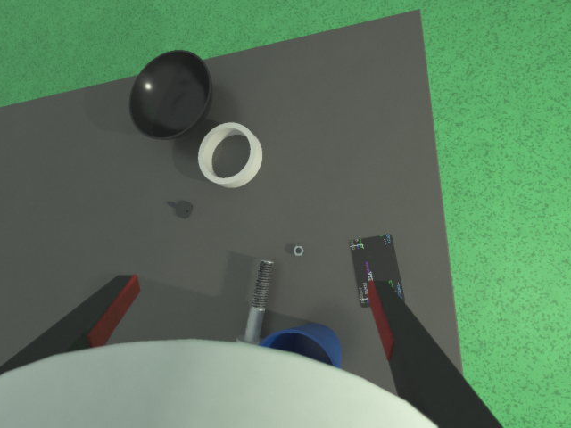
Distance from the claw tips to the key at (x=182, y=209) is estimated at 16.8 in.
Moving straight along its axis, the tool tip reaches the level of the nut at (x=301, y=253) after 11.0 in.
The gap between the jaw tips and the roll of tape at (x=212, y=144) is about 16.7 in.
